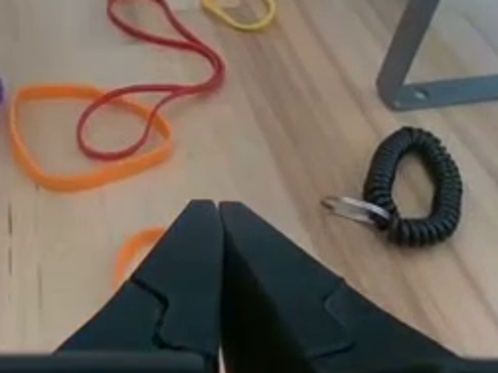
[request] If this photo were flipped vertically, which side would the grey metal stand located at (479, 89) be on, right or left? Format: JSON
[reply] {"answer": "right"}
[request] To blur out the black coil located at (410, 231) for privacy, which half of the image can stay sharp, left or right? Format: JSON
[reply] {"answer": "left"}
